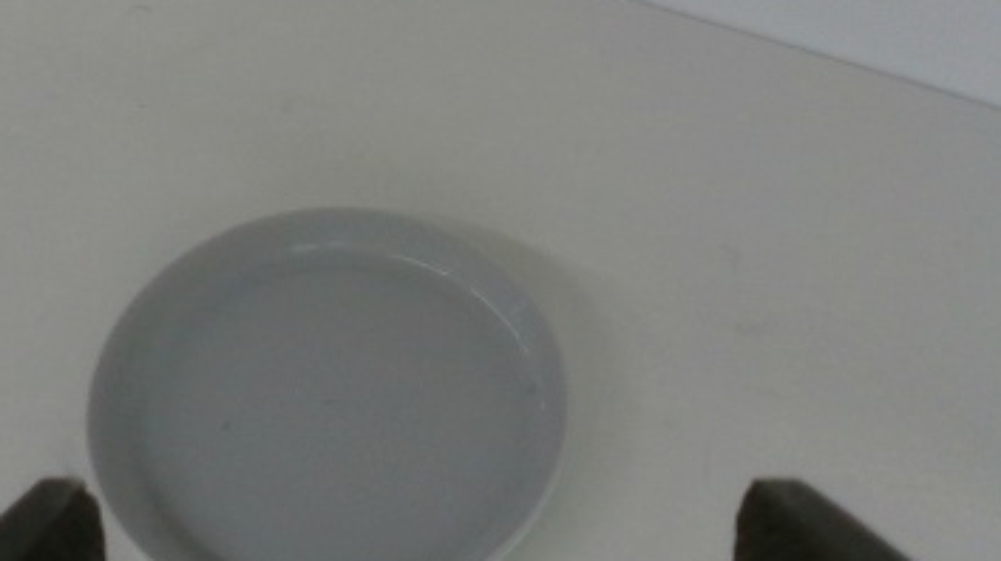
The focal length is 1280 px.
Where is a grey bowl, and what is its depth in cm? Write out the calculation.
Location: (330, 403)
Edges: (89, 417), (562, 417)
Size in pixels = 562 - 89 = 473 px
Real size: about 18.5 cm
Depth = focal length * real size / size in pixels = 1280 * 18.5 / 473 = 50.1 cm
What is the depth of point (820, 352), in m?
0.520
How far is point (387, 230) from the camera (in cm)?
55.1
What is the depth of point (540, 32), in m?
0.641
